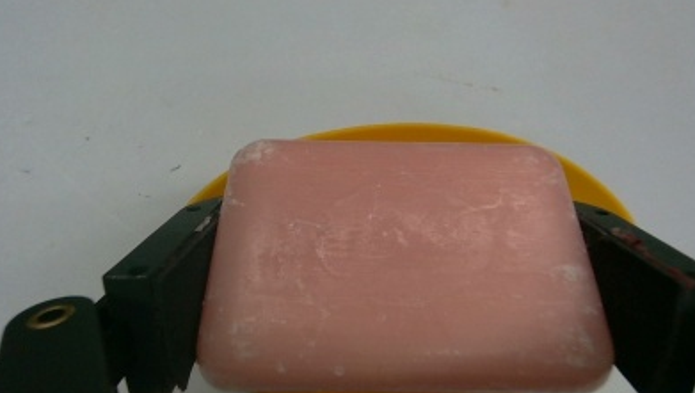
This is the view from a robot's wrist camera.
Input: What is the depth value of the spot at pixel [619, 388]?
Output: 13.9 centimeters
Input: From where the camera sits, does the spot at pixel [423, 235] lie nearer than the orange dish at [587, 182]?
Output: yep
Input: Estimate how far from the lens the spot at pixel [276, 255] is.
Output: 7.4 centimeters
Input: The pink soap bar at [402, 269] — depth?
Output: 7.2 centimeters
Input: Camera-to-spot at pixel [199, 128] range?
Output: 17.9 centimeters
